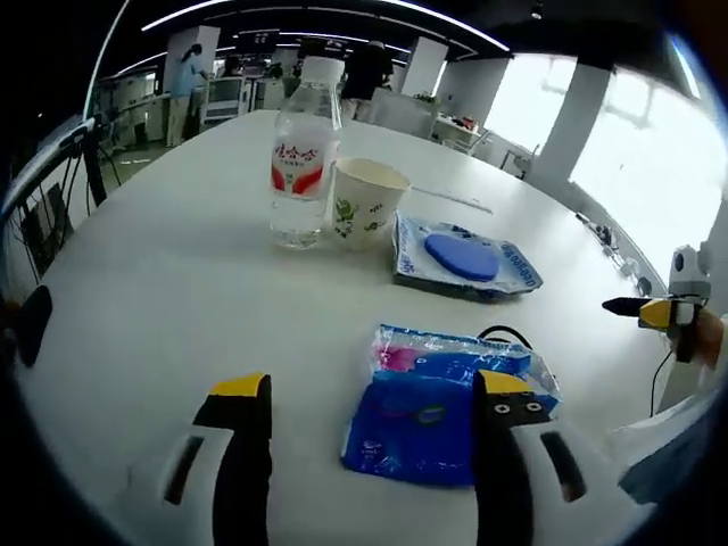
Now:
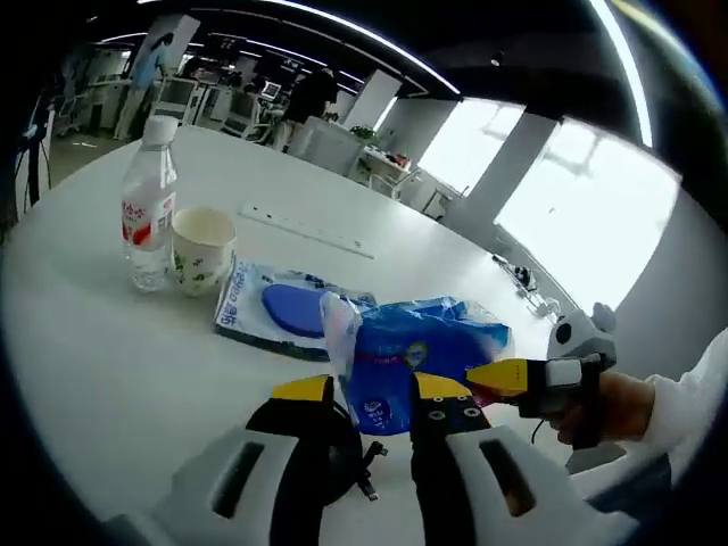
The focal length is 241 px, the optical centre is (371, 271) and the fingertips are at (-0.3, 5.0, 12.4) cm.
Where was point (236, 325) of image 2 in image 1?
[416, 273]
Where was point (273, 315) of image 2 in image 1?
[443, 262]
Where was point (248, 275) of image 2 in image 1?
[408, 227]
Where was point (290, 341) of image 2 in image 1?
[469, 284]
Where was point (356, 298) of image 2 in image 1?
[499, 246]
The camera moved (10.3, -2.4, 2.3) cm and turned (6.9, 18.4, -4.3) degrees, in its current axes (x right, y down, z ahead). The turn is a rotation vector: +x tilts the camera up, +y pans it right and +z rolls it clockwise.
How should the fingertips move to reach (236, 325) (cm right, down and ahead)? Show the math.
Match in image 1: (416, 273)
Lens distortion: too large to triangulate
Estimated depth ~ 21.1 cm
Right of the camera ~ -13.7 cm
Down from the camera ~ 5.5 cm
Offset = (right, down, depth) - fingertips = (-13.7, 5.5, 21.1) - (-0.3, 5.0, 12.4) = (-13.4, 0.5, 8.7) cm
If I closed now, would that point be between the fingertips? no
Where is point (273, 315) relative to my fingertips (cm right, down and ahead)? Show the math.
Match in image 1: (443, 262)
Lens distortion: too large to triangulate
Estimated depth ~ 25.1 cm
Right of the camera ~ -11.0 cm
Down from the camera ~ 5.0 cm
Offset = (right, down, depth) - fingertips = (-11.0, 5.0, 25.1) - (-0.3, 5.0, 12.4) = (-10.7, 0.0, 12.7) cm
If I closed now, would that point be between the fingertips? no
